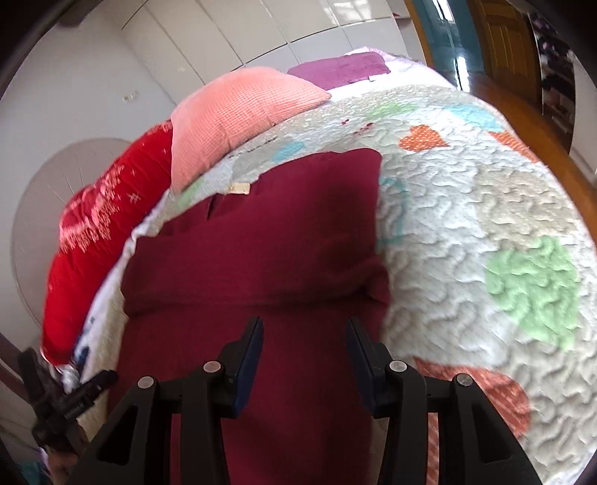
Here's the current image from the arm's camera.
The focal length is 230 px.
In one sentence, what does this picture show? The picture shows black grippers in front of a partly folded maroon garment on a bed with a light, patterned quilt.
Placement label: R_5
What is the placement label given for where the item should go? The placement label is R_5.
Camera distance of the point at (270, 119)? The point at (270, 119) sits about 17.3 in away.
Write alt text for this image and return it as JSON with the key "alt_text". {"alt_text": "Black gripper fingers above a dark red garment laid on a bed with a colorful patterned quilt and bright pillows."}
Quick one: depth of the point at (390, 375)? 2.8 in.
How far into the scene is the purple cloth at pixel (340, 69), counting from the camera? It's roughly 19.8 in from the lens.
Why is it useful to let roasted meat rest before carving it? Resting helps the meat keep more of its juices when it is cut.
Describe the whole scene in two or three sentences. A dark red garment lies partly folded on a bed covered with a pale quilted spread that has colorful patches. Red, pink and purple pillows or cushions rest along the far side, near pale wall panels. Black gripper fingers reach in from the bottom of the view, and a wooden floor and door are visible in the background.
Could you estimate how much farther the point at (425, 197) is from the camera than the patchwork quilt at pixel (485, 224)? 1.5 in behind.
